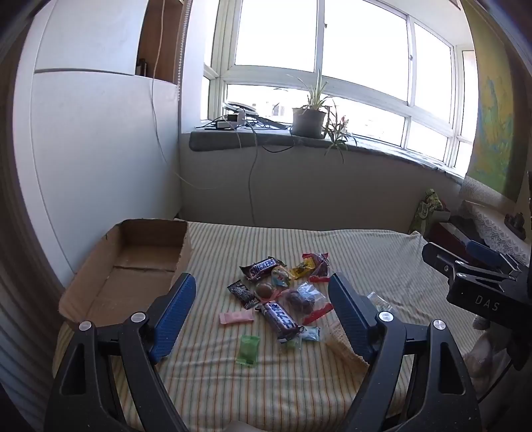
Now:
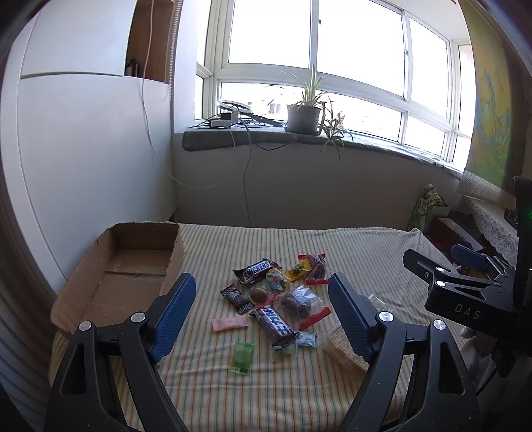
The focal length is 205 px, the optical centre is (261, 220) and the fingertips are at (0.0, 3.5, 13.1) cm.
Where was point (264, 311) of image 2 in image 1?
[270, 305]
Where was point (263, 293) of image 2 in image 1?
[269, 289]
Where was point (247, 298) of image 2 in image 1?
[253, 294]
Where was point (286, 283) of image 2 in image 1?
[291, 280]
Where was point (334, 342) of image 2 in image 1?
[337, 335]
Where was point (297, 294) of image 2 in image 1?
[302, 291]
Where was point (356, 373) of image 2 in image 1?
[357, 365]
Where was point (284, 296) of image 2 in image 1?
[289, 292]
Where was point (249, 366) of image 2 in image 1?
[255, 358]
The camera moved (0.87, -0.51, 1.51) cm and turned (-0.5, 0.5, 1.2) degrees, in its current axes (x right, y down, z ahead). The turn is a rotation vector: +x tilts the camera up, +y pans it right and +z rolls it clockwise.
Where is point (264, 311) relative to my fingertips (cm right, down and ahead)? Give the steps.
Same point in image 1: (270, 305)
Lens distortion: small
Without the rotation = (270, 305) rotated by (0.5, -0.5, -1.2) degrees = (270, 303)
Disparity in y = 303 - 311 = -8 px, too small to triangulate
Estimated depth ≈ 26.3 cm
Right of the camera ≈ 0.3 cm
Down from the camera ≈ 12.5 cm
Offset = (right, down, depth) - fingertips = (0.3, 12.5, 26.3) - (0.0, 3.5, 13.1) = (0.3, 9.0, 13.2) cm
Between the fingers? no
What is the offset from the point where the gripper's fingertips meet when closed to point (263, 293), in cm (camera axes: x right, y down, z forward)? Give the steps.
Same point in image 1: (269, 289)
Lens distortion: small
Without the rotation = (269, 289) rotated by (0.5, -0.5, -1.2) degrees = (269, 287)
Disparity in x = 269 - 263 = 6 px, too small to triangulate
Estimated depth ≈ 30.1 cm
Right of the camera ≈ 0.3 cm
Down from the camera ≈ 11.2 cm
Offset = (right, down, depth) - fingertips = (0.3, 11.2, 30.1) - (0.0, 3.5, 13.1) = (0.3, 7.7, 17.0) cm
Between the fingers? no
